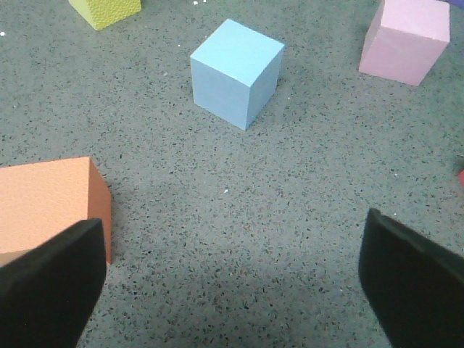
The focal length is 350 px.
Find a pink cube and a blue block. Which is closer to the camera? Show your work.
Pink cube: pixel (408, 34), depth ≈ 32.7 cm
Blue block: pixel (235, 64), depth ≈ 29.5 cm
Depths: 29.5 < 32.7
Closer to the camera: blue block
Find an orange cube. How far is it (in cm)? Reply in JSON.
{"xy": [46, 196], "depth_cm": 22.7}
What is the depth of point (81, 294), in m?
0.09
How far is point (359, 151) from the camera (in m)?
0.33
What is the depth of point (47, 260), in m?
0.07
